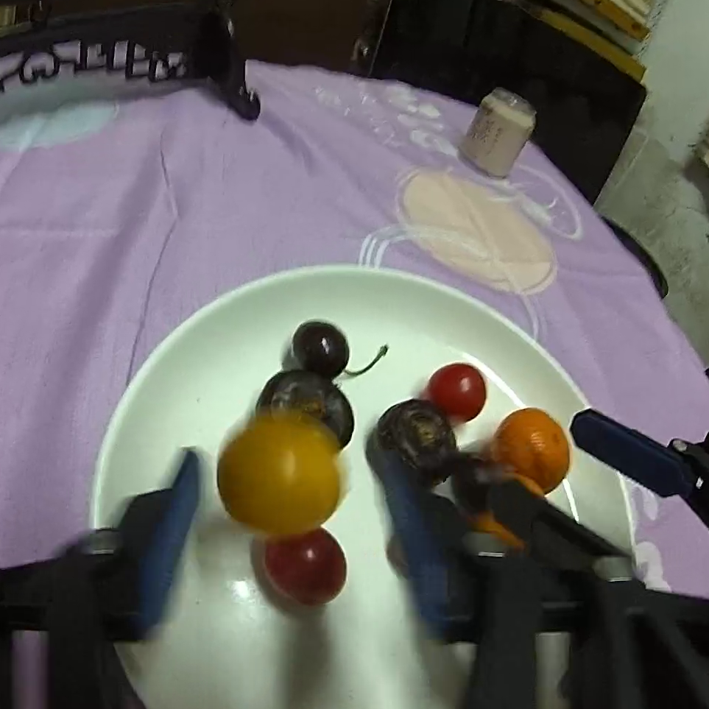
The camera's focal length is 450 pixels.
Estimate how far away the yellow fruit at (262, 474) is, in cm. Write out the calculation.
True size: about 2.9 cm
Opposite edges: (217, 474), (341, 474)
Size in pixels = 341 - 217 = 124 px
Depth = focal length * true size / size in pixels = 450 * 2.9 / 124 = 10.5 cm
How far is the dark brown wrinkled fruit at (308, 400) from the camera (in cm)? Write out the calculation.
True size: about 4.0 cm
Opposite edges: (268, 381), (353, 422)
Size in pixels = sqrt((353 - 268)^2 + (422 - 381)^2) = 94 px
Depth = focal length * true size / size in pixels = 450 * 4.0 / 94 = 19.1 cm
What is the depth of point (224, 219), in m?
0.29
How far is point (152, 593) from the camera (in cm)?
6.5
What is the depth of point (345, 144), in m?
0.40
